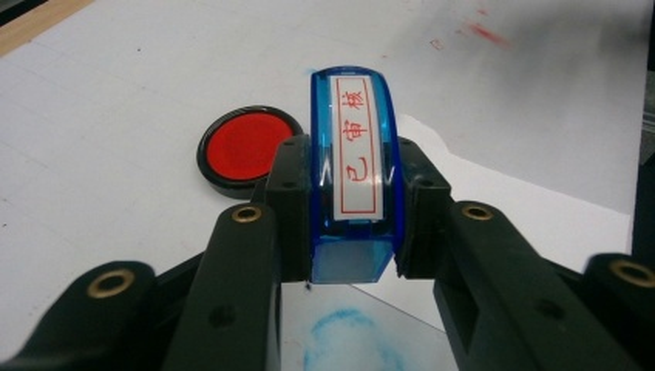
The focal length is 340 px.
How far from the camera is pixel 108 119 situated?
0.251m

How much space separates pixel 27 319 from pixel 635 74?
1.383 feet

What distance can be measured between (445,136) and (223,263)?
7.69 inches

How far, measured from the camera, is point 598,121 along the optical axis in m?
0.226

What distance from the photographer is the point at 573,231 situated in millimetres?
184

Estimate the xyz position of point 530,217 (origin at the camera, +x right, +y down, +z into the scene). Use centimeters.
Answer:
(11.5, 1.8, 19.0)

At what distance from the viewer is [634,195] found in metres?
0.194

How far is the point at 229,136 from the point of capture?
0.717 feet

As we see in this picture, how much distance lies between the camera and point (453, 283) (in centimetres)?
7.8

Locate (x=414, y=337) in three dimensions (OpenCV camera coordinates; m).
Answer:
(0.041, 0.072, 0.159)

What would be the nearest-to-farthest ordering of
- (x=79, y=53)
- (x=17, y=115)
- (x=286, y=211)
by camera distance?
(x=286, y=211) < (x=17, y=115) < (x=79, y=53)

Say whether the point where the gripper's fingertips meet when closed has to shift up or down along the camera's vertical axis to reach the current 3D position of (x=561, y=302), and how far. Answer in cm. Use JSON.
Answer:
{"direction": "down", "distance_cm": 2.3}

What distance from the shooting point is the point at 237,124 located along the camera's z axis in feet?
0.736

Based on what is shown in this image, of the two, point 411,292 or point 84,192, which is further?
point 84,192

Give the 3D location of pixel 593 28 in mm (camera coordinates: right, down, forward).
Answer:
(225, -133, 282)

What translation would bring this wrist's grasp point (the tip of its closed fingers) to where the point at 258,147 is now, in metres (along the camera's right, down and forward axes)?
(-0.048, -0.020, 0.105)

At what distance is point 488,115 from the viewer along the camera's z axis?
0.234 m

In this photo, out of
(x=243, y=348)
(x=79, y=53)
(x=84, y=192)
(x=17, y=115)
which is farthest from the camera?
(x=79, y=53)

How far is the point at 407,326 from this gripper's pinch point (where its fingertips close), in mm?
97

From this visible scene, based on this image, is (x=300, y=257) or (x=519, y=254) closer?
(x=519, y=254)

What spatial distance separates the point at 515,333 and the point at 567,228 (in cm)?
17.2

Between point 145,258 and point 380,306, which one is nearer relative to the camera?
point 380,306

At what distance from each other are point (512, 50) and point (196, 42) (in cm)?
27.0

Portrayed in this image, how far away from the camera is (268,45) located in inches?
11.46

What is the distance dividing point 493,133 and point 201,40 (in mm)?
256

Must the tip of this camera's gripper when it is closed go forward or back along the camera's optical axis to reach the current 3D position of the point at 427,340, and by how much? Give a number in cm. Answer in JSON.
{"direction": "forward", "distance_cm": 5.0}

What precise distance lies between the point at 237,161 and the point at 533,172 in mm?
183
